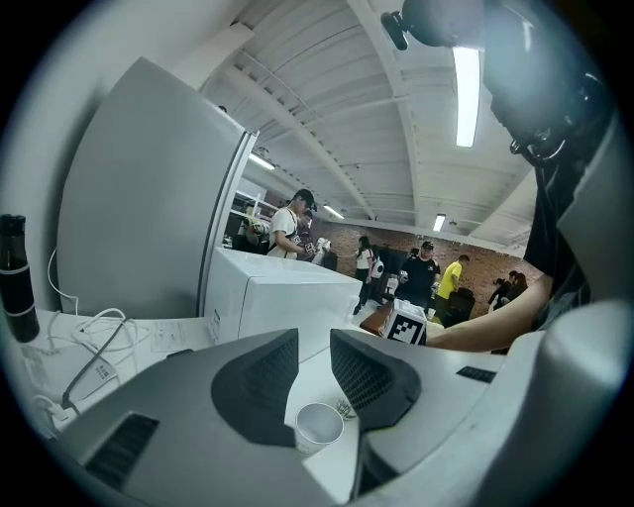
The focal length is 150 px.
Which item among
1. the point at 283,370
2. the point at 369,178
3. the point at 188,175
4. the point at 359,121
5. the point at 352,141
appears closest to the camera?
the point at 283,370

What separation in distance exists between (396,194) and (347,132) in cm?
207.4

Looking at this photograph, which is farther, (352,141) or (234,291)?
(352,141)

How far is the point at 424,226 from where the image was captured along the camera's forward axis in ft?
13.35

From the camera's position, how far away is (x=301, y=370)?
1.129 feet

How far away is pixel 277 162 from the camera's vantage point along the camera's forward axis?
10.808ft

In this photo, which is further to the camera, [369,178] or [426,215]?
[426,215]

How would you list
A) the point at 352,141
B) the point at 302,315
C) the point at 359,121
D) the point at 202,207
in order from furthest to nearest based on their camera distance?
the point at 352,141 > the point at 359,121 > the point at 202,207 > the point at 302,315

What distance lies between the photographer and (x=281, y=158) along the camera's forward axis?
3.09 meters

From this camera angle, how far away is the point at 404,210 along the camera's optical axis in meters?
3.69

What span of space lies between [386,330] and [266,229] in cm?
181.7

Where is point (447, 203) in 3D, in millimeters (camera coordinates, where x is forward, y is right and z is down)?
(2703, 2998, -1166)

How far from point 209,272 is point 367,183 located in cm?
370.2

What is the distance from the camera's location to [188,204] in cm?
39.3

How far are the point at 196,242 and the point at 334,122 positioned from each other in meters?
2.45

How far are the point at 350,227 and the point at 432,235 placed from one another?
2515 millimetres

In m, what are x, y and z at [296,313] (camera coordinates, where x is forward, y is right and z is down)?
(0.305, -0.043, 0.127)

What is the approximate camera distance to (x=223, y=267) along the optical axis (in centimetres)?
31.8

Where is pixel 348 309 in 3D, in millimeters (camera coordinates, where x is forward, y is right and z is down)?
(523, 114, 204)

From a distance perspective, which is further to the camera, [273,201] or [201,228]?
[273,201]

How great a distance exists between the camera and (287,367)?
92 mm

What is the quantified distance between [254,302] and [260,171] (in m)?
4.23

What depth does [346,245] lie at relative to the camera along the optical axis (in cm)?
465.3
